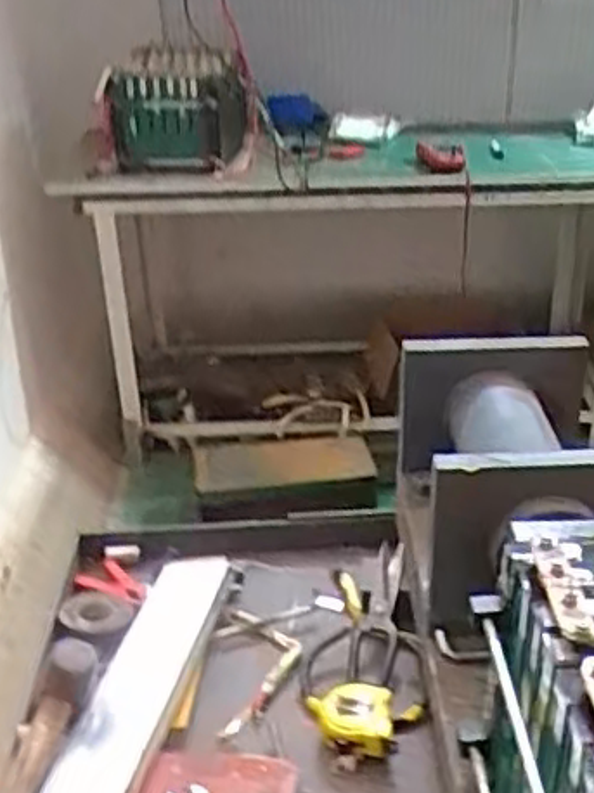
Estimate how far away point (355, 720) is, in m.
0.896
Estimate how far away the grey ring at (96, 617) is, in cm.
104.8
